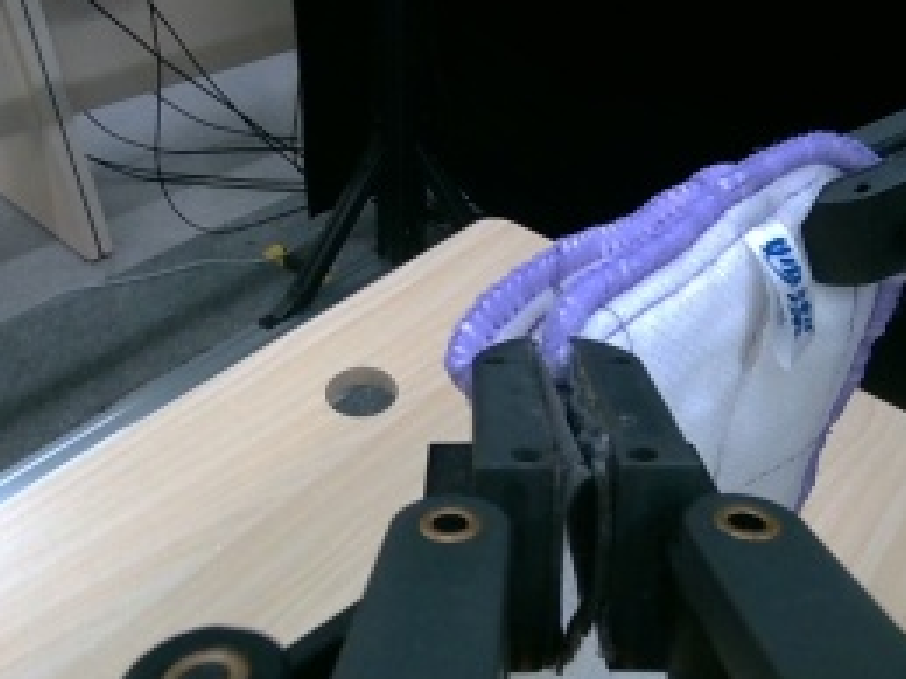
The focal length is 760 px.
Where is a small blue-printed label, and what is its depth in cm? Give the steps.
Position in the image: (771, 243)
Endpoints: (766, 222), (802, 347)
Apparent size = √((802 - 766)² + (347 - 222)²) = 130 px
True size ≈ 2.6 cm
Depth = focal length · true size / apparent size = 760 · 2.6 / 130 = 15.2 cm
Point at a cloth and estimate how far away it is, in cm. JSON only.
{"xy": [676, 285], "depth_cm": 13.6}
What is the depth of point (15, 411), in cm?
129.7
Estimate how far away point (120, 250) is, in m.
1.663
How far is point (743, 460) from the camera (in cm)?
13.5
